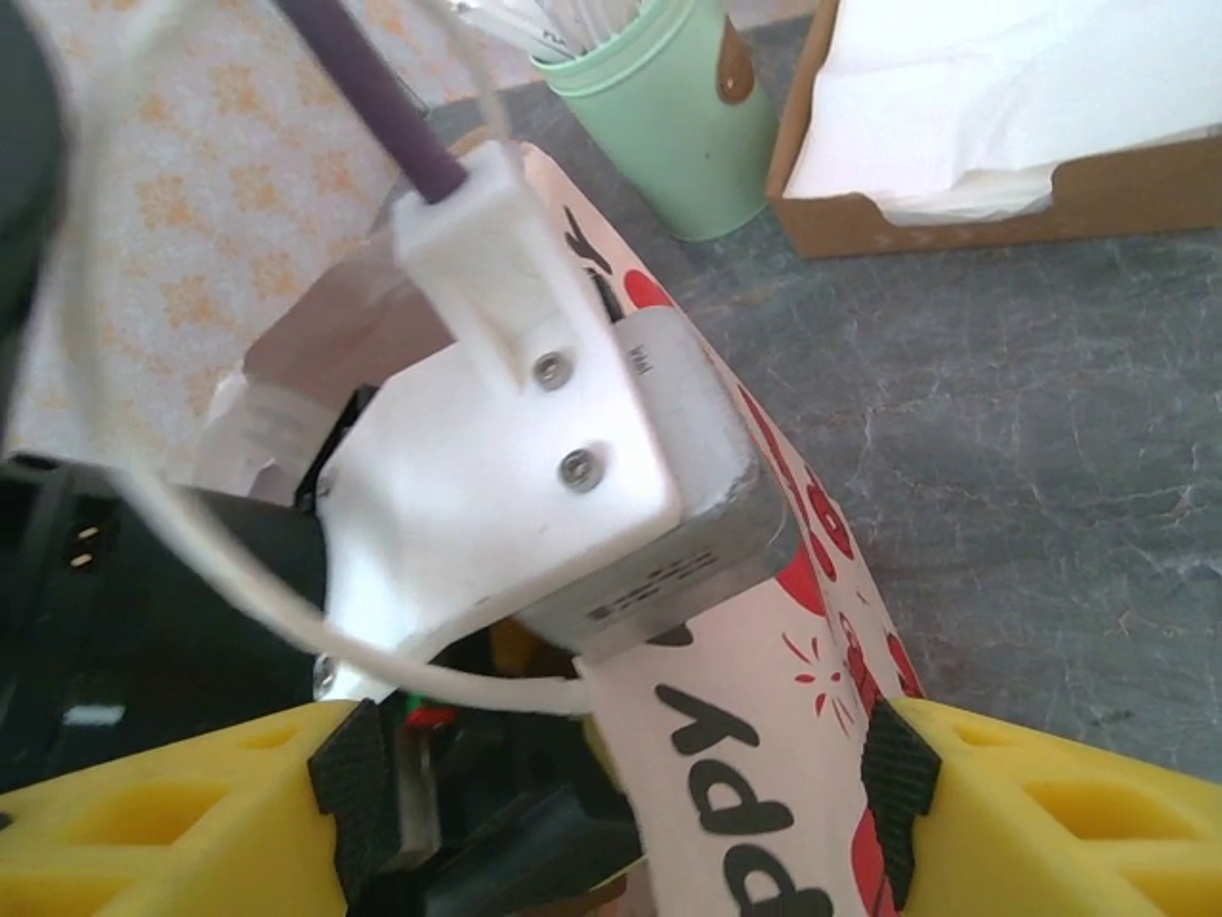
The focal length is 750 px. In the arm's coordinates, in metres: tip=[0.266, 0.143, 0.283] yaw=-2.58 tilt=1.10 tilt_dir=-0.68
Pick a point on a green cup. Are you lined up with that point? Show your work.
Green cup: pixel (671, 96)
Going straight down, the gripper lands at: (996, 843)
Gap right in the picture: about -0.059 m
Gap up in the picture: about 0.370 m
Picture right, in the arm's axes = (cos(yaw), sin(yaw)) = (cos(-2.58), sin(-2.58)) = (-0.846, -0.533)
Picture up, in the arm's axes = (-sin(yaw), cos(yaw)) = (0.533, -0.846)
Move = gap right * picture right + gap up * picture up = -0.059 * (-0.846, -0.533) + 0.370 * (0.533, -0.846) = (0.247, -0.282) m
New position = tip + move = (0.266, 0.143) + (0.247, -0.282) = (0.513, -0.139) m
Distance to move = sqrt(0.247^2 + (-0.282)^2) = 0.375 m
Lined up (within 0.02 m)? 0.375 >= 0.02, so no
